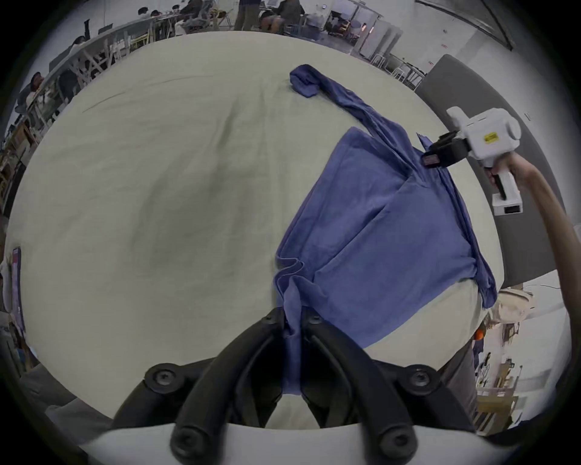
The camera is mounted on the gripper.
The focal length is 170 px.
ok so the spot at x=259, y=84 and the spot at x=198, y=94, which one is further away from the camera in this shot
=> the spot at x=259, y=84
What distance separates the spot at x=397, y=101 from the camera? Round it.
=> 17 inches
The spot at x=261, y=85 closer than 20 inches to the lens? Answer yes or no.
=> yes
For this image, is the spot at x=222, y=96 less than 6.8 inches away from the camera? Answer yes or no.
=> no
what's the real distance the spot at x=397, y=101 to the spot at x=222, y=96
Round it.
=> 24 inches
